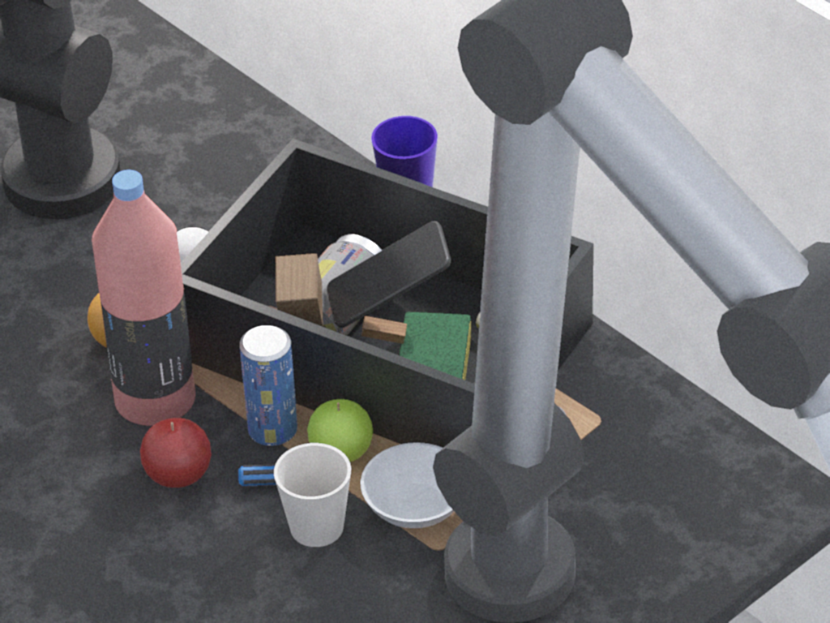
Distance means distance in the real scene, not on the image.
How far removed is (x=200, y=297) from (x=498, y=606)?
19.36 inches

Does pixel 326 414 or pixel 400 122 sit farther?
pixel 400 122

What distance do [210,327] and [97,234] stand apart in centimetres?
20.8

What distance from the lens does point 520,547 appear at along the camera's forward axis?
9.787 feet

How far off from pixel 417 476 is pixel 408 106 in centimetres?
90.6

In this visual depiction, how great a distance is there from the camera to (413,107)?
155.17 inches

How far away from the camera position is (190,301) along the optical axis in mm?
3235

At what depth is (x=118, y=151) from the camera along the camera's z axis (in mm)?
3573

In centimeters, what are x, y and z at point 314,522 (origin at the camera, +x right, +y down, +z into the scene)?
(-10.3, 21.5, 307.0)

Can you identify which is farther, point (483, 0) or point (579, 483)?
point (483, 0)

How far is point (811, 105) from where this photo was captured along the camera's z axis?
3.31 metres

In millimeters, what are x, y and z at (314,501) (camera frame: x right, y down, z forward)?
(-102, 192, 3041)

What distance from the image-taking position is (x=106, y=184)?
3487 millimetres

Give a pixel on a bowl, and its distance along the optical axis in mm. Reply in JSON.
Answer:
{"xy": [405, 486], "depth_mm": 3154}

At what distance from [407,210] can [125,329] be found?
383 millimetres

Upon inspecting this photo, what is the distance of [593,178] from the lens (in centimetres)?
370.6

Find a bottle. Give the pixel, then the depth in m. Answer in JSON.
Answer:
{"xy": [143, 306], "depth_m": 3.116}

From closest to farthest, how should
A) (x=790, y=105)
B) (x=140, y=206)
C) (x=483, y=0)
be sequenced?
(x=140, y=206) → (x=790, y=105) → (x=483, y=0)

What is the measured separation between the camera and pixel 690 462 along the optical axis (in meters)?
3.17
